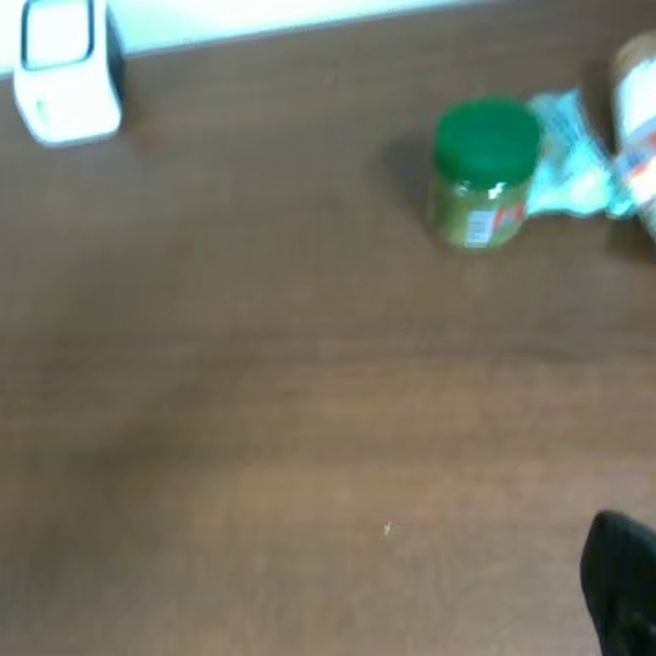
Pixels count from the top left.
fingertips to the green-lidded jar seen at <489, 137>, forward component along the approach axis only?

About 31 centimeters, forward only.

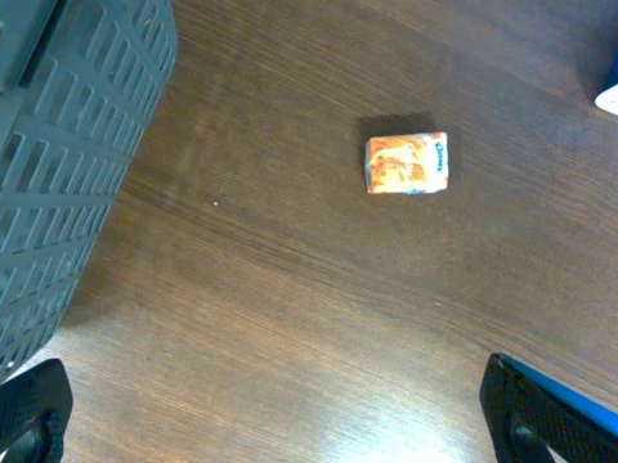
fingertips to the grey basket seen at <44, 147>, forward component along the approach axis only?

About 14 centimeters, forward only.

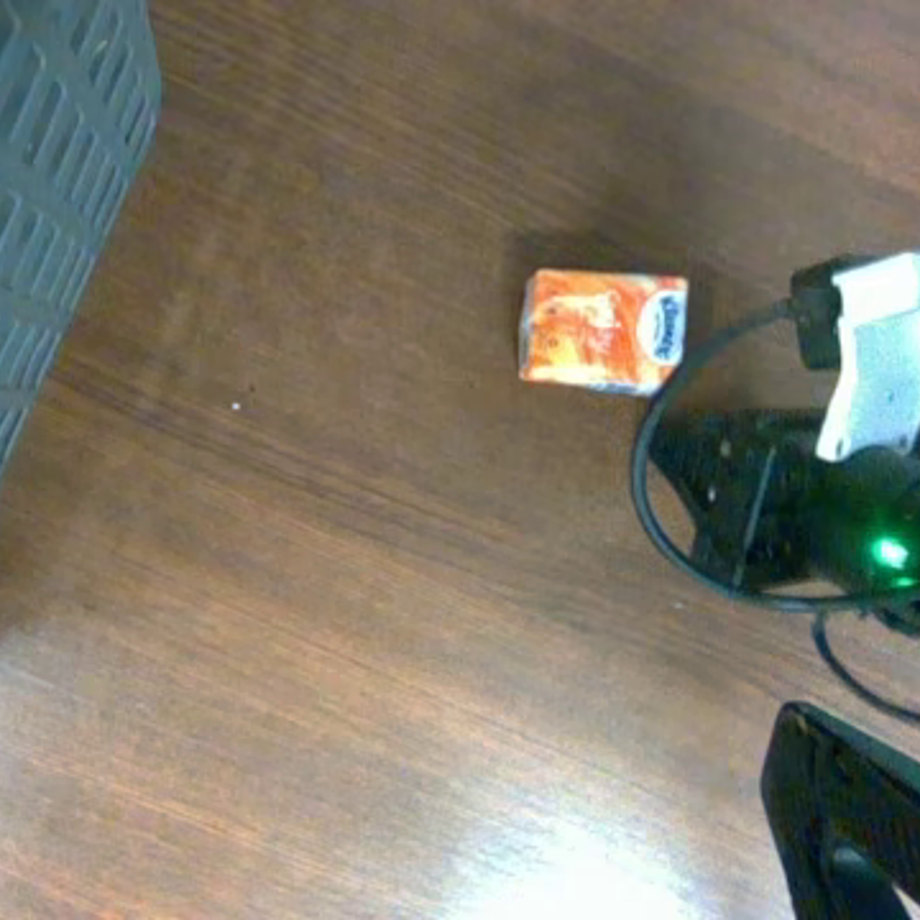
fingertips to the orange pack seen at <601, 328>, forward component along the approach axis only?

About 31 centimeters, forward only.

